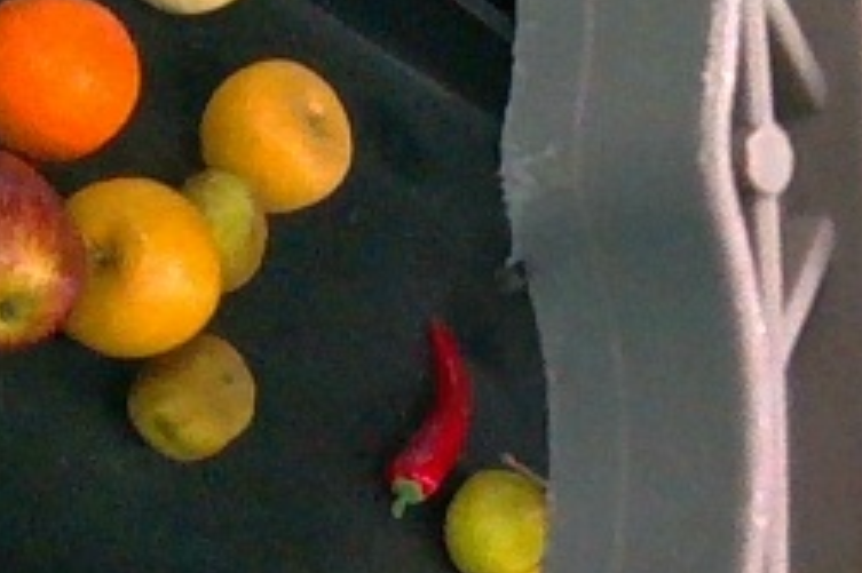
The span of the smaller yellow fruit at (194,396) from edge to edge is 5.9 cm.
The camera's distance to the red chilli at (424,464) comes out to 79.8 cm.
